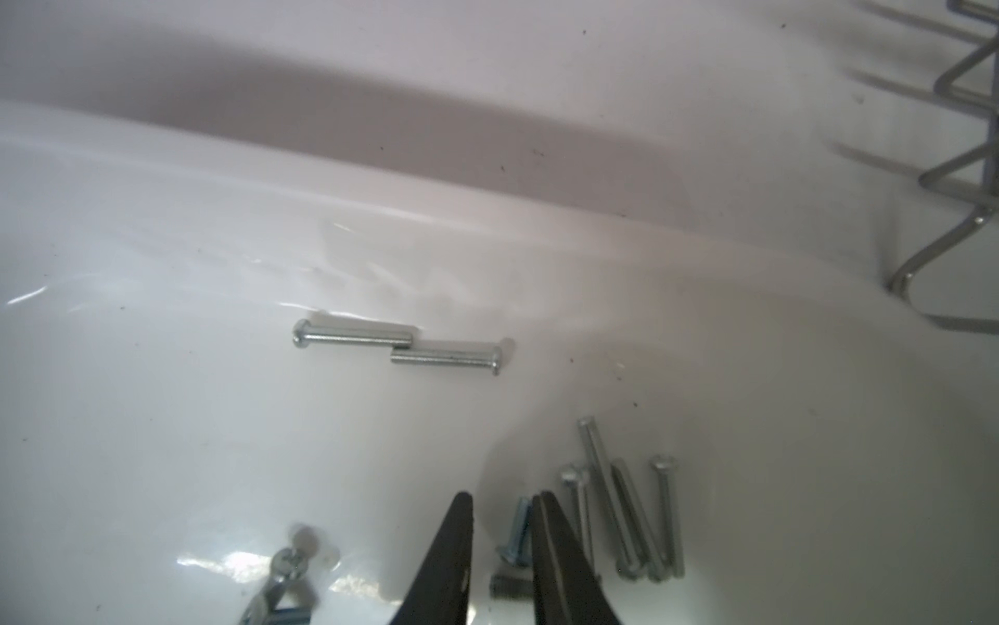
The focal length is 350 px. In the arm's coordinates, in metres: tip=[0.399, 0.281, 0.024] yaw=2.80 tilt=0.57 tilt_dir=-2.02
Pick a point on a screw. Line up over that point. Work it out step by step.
Screw: pixel (307, 333)
Where the gripper would land: (500, 496)
Gap right in the image ≈ -0.058 m
Gap up in the image ≈ 0.044 m
Image right, in the arm's axes = (cos(yaw), sin(yaw)) = (cos(2.80), sin(2.80)) = (-0.942, 0.335)
Image up, in the arm's axes = (-sin(yaw), cos(yaw)) = (-0.335, -0.942)
Move = gap right · image right + gap up · image up = -0.058 · (-0.942, 0.335) + 0.044 · (-0.335, -0.942) = (0.040, -0.061) m
Goal = tip + move = (0.399, 0.281) + (0.040, -0.061) = (0.439, 0.220) m
Length of the move = √(0.040² + (-0.061)²) = 0.073 m
Lined up to begin with (within 0.02 m)? 0.073 ≥ 0.02, so no
